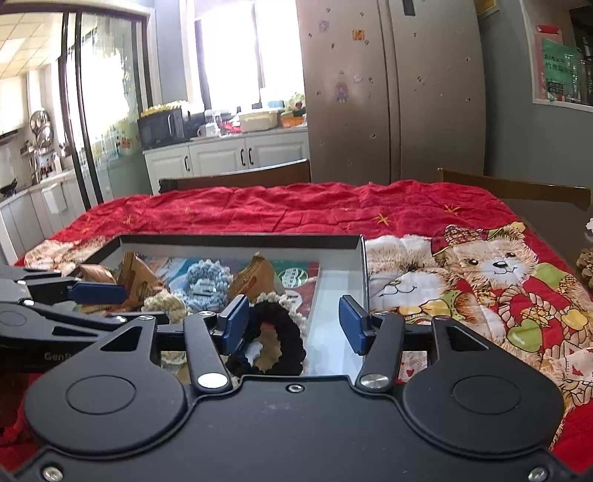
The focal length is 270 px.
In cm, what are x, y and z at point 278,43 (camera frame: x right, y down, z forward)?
(-12.7, -149.5, 180.7)

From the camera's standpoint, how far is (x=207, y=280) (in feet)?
0.825

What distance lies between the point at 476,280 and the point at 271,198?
366mm

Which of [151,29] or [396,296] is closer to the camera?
[396,296]

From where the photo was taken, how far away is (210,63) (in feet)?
6.510

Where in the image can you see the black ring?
[282, 337]

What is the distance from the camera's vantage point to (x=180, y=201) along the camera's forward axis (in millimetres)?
545

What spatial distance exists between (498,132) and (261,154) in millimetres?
1426

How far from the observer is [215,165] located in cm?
184.3

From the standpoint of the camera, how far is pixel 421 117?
113.1cm

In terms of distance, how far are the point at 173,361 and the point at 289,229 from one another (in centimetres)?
25.0

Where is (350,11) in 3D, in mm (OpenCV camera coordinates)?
(263, -1043, 968)

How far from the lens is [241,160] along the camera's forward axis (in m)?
1.790

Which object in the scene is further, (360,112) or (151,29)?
(151,29)

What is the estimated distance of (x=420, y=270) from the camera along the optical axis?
0.871 ft

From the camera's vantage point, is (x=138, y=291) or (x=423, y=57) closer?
(x=138, y=291)

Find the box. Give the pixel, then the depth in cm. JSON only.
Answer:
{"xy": [241, 239], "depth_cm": 29.6}

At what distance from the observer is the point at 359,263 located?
26.0 centimetres

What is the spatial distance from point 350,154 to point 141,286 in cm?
121.3
